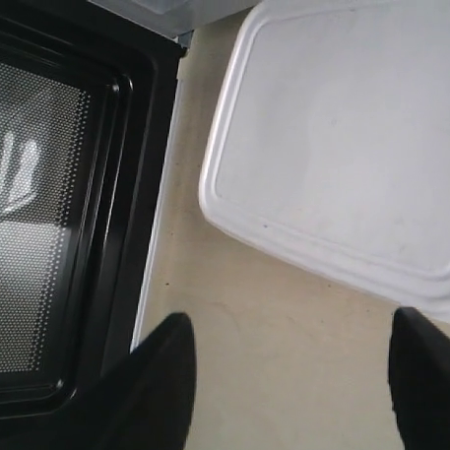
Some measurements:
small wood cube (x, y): No small wood cube in this image.
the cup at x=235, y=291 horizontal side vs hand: Cup not visible.
